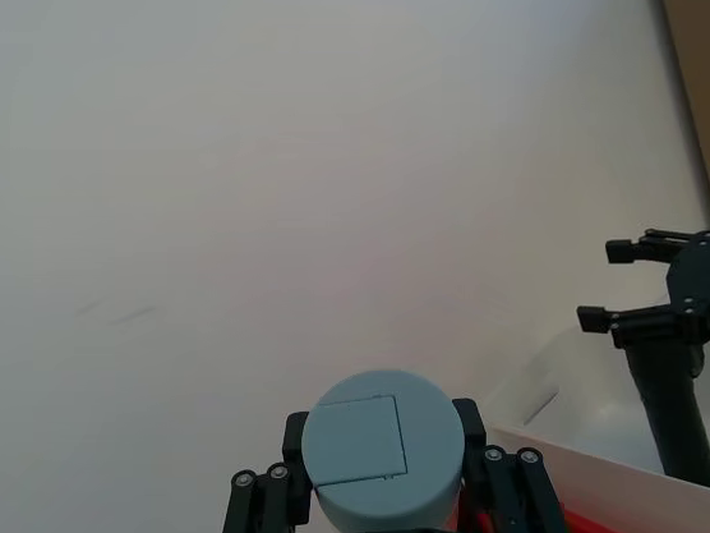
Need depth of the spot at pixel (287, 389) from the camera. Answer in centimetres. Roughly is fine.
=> Depth: 48cm.
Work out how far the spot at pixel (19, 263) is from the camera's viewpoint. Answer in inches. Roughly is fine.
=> The spot at pixel (19, 263) sits about 15in away.
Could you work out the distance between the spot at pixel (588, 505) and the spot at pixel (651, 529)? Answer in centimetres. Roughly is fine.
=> Straight line: 5cm.
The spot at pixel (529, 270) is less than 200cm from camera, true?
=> Yes
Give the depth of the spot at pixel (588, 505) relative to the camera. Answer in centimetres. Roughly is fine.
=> Close to 41cm.
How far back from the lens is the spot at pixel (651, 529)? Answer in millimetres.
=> It's 376mm away.
